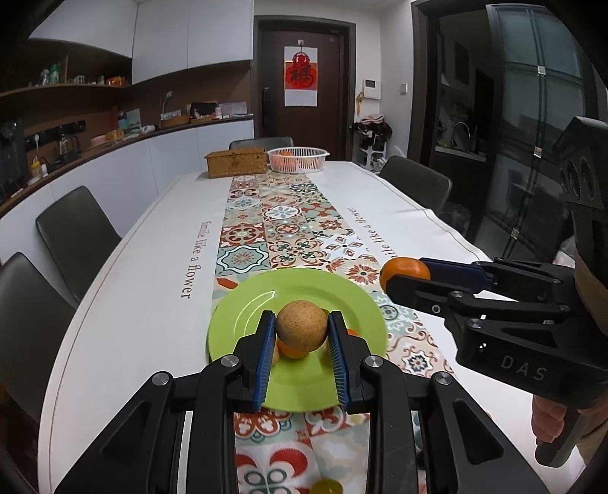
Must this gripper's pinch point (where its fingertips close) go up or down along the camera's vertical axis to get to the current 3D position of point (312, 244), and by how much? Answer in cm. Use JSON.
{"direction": "up", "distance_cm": 6.1}

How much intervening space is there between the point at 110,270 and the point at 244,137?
1593 mm

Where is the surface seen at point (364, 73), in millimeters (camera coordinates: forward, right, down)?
(1688, 612, -1795)

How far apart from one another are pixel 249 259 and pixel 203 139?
162.2cm

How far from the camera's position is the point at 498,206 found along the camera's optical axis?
1031mm

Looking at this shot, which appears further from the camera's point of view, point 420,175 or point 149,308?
point 420,175

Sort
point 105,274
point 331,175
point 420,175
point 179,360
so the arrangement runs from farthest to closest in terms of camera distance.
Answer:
point 331,175
point 420,175
point 105,274
point 179,360

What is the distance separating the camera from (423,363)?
0.239 meters

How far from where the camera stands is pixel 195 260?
16.39 inches

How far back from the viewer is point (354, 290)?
0.324 meters

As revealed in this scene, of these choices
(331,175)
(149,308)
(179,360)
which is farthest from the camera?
(331,175)

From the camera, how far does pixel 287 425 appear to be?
188 millimetres

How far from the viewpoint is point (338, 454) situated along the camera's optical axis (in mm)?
161

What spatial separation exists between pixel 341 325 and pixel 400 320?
0.768 ft

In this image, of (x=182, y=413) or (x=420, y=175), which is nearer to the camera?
(x=182, y=413)

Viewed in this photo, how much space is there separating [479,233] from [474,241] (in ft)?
0.216

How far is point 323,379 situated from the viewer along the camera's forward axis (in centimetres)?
22.6

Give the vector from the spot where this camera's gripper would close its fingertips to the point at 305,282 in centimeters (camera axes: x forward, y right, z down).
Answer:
(21.4, 0.7, 0.1)

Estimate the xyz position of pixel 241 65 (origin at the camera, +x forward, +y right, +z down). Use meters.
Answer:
(1.378, -0.485, -1.574)

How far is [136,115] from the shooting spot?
1.431 m

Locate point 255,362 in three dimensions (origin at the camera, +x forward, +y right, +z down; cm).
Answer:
(8.0, -1.7, 3.9)

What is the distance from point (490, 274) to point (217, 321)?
0.938 feet

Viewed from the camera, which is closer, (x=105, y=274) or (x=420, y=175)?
(x=105, y=274)

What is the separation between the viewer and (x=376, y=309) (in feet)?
0.958

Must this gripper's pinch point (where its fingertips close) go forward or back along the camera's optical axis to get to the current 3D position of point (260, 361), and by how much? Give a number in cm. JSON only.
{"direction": "back", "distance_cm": 4.9}

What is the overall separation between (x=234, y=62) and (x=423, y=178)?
1.657m

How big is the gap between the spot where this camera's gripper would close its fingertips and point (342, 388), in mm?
61
